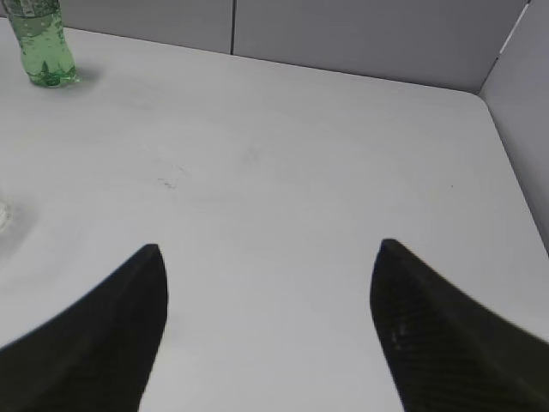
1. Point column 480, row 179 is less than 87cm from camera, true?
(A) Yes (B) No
A
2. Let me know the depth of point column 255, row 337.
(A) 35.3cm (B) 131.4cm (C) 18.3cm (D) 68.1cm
A
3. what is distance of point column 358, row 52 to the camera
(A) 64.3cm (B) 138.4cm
A
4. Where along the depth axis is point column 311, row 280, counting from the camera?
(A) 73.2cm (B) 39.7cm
B
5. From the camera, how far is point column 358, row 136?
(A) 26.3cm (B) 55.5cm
B
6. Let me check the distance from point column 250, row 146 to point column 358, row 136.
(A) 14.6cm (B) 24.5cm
A
